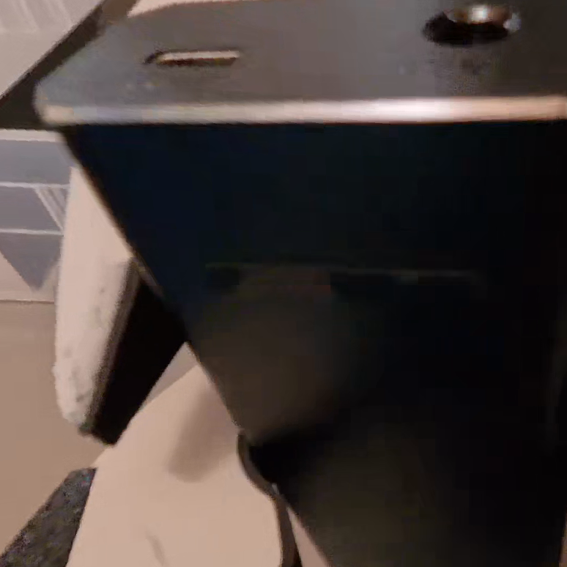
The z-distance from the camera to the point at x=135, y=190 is 2.4 inches.
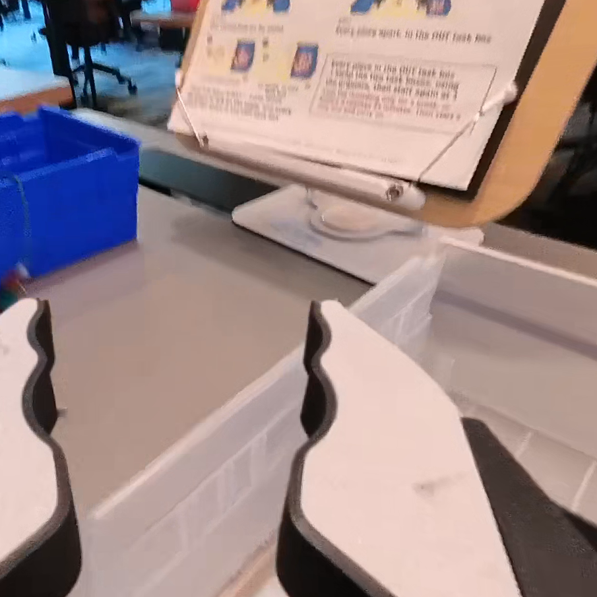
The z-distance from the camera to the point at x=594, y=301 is 13.0 inches.
